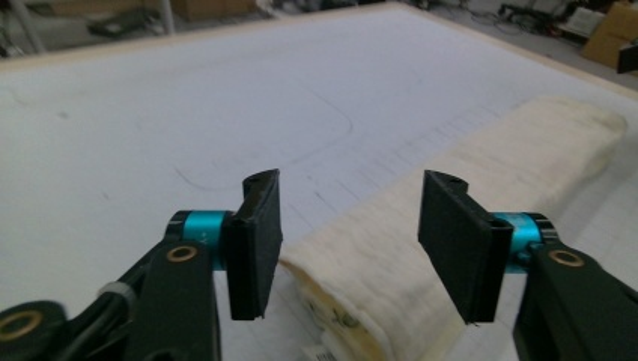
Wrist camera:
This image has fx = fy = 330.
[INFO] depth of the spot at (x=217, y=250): 3.1 in.
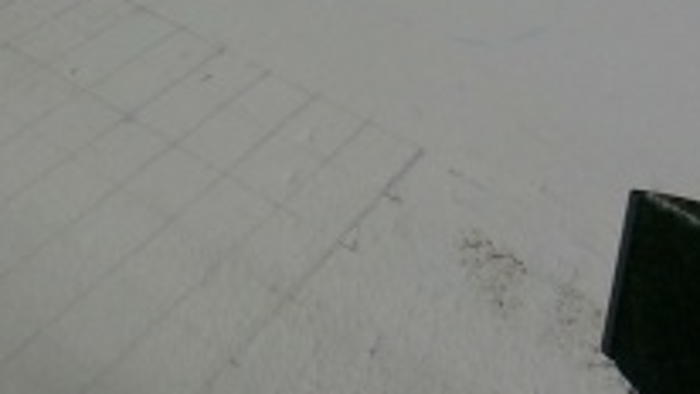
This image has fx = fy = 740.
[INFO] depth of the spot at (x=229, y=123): 9.0 in.
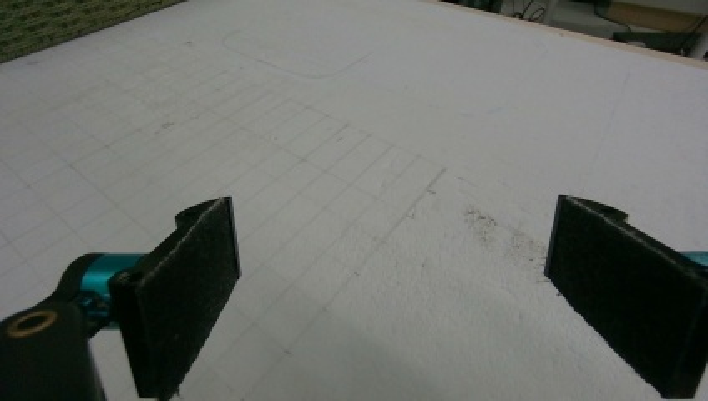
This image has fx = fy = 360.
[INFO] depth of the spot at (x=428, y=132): 10.0 in.
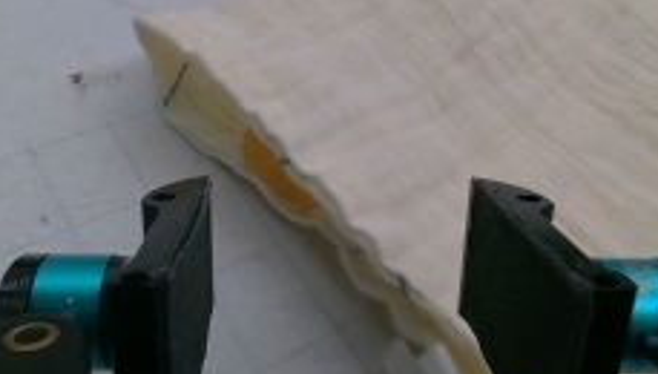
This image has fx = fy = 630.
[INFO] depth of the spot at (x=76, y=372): 2.3 in.
